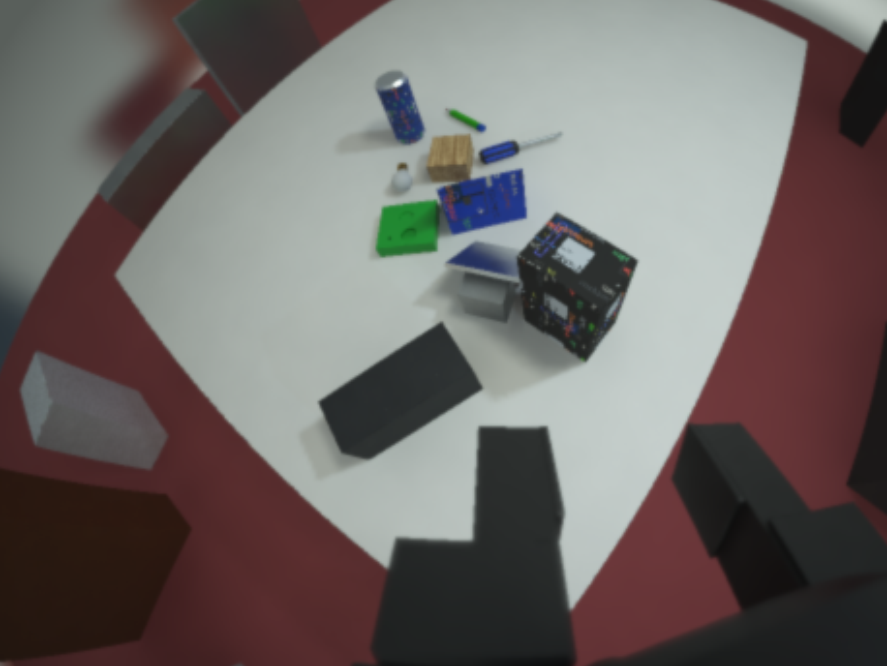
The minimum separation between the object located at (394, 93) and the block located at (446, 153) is 5.1 centimeters.
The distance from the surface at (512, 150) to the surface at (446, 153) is 10.3 centimeters.
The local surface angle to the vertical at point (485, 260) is 50 deg.
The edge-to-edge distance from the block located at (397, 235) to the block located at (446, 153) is 5.5 centimeters.
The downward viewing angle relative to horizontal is 64 deg.
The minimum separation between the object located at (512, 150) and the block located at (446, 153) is 1.2 centimeters.
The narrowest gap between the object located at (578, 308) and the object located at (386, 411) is 8.9 centimeters.
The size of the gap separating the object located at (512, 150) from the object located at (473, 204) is 4.5 centimeters.
